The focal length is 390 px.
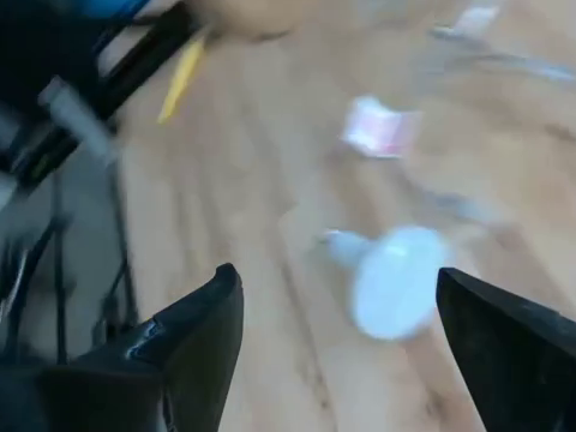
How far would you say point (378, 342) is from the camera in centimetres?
34.8

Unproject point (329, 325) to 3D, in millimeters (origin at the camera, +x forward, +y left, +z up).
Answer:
(378, -41, -107)

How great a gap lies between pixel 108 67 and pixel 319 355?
66.0 cm

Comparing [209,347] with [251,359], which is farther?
[251,359]

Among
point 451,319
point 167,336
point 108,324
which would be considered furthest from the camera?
point 108,324

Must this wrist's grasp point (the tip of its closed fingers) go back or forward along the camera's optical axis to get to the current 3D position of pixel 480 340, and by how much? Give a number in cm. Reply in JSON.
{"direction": "back", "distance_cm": 2.6}

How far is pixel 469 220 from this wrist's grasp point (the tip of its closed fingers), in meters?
0.268

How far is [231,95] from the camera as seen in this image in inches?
21.68

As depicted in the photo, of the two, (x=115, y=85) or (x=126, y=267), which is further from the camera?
(x=115, y=85)

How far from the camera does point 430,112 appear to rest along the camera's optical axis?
0.380 metres

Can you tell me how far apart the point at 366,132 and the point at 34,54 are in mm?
531

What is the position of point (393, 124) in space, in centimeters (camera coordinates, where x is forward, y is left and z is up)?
(39.9, -10.9, 9.5)

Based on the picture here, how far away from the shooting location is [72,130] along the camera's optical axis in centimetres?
68.8

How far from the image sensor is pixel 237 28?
0.585 meters

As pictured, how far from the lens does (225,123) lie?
54.1 centimetres

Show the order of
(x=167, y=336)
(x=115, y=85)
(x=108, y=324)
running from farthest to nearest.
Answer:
(x=115, y=85) > (x=108, y=324) > (x=167, y=336)

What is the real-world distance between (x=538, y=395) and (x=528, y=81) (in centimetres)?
35.6

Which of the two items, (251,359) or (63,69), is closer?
(251,359)

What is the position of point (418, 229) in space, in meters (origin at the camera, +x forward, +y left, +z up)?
(0.356, -0.121, -0.013)

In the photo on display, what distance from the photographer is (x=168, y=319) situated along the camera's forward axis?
7.5cm

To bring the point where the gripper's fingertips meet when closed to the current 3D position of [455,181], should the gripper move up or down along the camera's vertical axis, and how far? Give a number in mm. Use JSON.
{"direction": "up", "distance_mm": 50}

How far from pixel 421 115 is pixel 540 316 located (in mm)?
344

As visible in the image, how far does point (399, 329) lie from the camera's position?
0.341 m

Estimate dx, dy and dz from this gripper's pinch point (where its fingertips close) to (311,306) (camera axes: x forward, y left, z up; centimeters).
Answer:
(28.6, -0.8, -7.2)

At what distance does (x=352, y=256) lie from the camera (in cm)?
38.5

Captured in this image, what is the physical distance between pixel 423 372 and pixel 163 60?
0.617 m

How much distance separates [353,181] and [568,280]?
0.680ft
